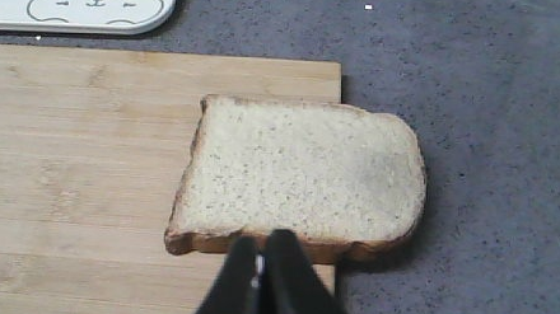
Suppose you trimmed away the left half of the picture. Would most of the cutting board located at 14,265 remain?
no
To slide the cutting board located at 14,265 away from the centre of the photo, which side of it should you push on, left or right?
right
